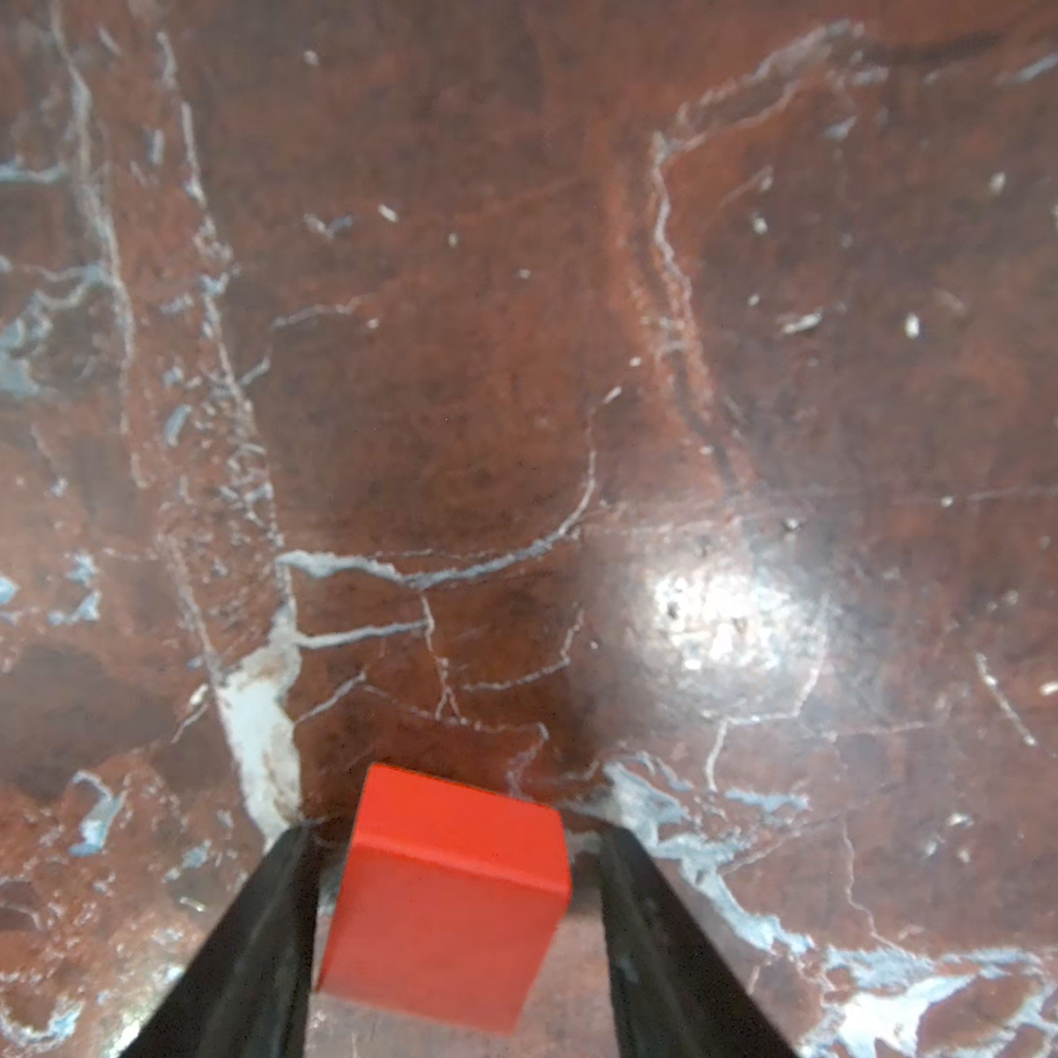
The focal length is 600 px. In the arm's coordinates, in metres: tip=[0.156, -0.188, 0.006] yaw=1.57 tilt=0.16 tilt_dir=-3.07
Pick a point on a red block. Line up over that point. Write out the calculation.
Red block: pixel (446, 906)
Where the gripper would land: (458, 870)
Error right in the picture ~ -0.001 m
Error up in the picture ~ 0.006 m (measured parallel to the ground, though from here the point appears below the landing spot)
Picture right, in the arm's axes = (cos(yaw), sin(yaw)) = (cos(1.57), sin(1.57)) = (0.001, 1.000)
Picture up, in the arm's axes = (-sin(yaw), cos(yaw)) = (-1.000, 0.001)
Move = error right * picture right + error up * picture up = -0.001 * (0.001, 1.000) + 0.006 * (-1.000, 0.001) = (-0.006, -0.001) m
New position = tip + move = (0.156, -0.188) + (-0.006, -0.001) = (0.150, -0.189) m
Length of the move = sqrt((-0.006)**2 + (-0.001)**2) = 0.006 m
Lined up before moving (within 0.02 m)? 0.006 < 0.02, so yes
